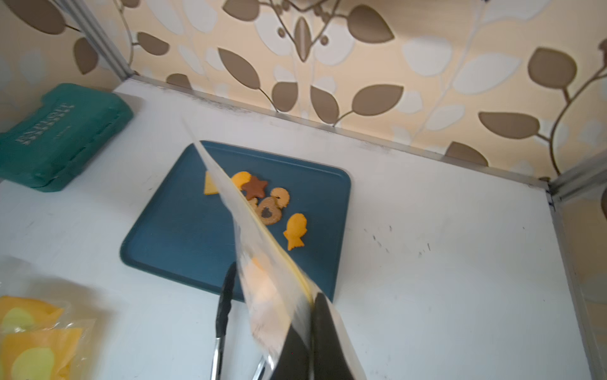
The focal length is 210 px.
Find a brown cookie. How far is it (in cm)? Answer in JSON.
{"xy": [268, 211], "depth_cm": 40.7}
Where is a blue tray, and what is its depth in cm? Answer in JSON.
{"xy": [178, 243], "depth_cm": 38.9}
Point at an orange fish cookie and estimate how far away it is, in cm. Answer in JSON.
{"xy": [296, 231], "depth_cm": 38.9}
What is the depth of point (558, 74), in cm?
32.7
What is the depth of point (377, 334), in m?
0.322
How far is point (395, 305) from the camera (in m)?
0.342
